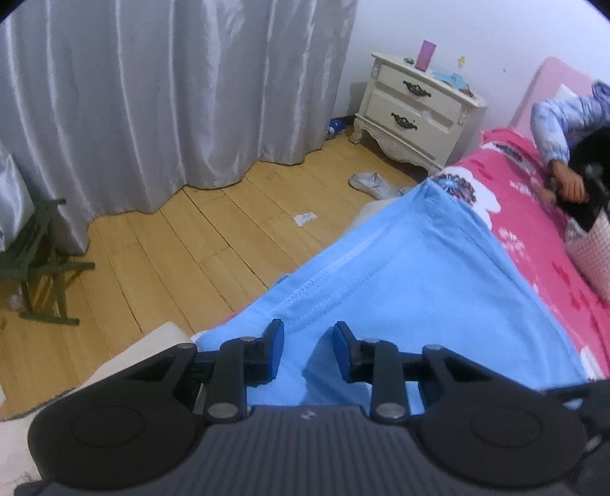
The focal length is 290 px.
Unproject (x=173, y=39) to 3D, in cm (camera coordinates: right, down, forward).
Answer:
(-45.6, -75.6, 67.1)

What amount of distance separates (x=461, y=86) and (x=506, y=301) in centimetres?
138.5

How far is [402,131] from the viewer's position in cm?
132.6

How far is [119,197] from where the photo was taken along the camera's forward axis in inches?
36.20

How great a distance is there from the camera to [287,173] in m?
1.30

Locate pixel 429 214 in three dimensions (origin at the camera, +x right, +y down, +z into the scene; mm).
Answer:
(111, -42, 240)

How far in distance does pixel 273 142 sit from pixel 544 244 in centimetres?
119.4

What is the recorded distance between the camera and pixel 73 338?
637 millimetres

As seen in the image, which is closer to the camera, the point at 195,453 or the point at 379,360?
the point at 195,453

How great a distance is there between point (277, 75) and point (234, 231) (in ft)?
2.31

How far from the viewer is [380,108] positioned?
52.94 inches

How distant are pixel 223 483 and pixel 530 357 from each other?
0.838ft

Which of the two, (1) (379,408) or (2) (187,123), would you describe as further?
(2) (187,123)

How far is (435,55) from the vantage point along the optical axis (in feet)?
4.08

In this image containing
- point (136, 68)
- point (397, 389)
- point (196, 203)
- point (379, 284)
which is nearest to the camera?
point (397, 389)

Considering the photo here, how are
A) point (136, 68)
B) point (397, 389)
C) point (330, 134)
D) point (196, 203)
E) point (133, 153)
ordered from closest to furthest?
point (397, 389), point (136, 68), point (133, 153), point (196, 203), point (330, 134)

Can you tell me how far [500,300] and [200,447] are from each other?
0.24 meters

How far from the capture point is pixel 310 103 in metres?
1.24

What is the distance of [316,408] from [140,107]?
1.05 m

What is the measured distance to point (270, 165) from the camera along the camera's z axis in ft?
4.30

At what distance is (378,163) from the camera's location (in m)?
1.48

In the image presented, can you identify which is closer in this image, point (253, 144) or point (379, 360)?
point (379, 360)

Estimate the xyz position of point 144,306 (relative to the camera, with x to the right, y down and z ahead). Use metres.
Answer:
(-0.503, 0.141, 0.773)
